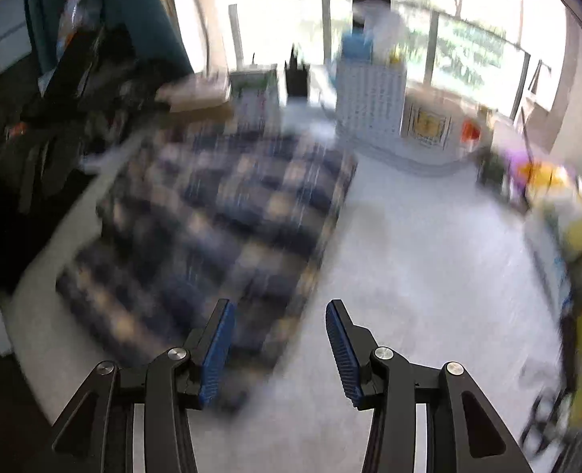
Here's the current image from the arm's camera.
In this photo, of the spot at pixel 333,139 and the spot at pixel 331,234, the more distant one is the spot at pixel 333,139.
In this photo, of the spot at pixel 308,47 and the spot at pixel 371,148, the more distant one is the spot at pixel 308,47.
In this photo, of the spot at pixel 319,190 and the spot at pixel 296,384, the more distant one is the spot at pixel 319,190.
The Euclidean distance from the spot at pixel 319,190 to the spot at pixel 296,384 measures 15.6 centimeters.
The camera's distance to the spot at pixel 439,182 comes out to 27.0 centimeters.
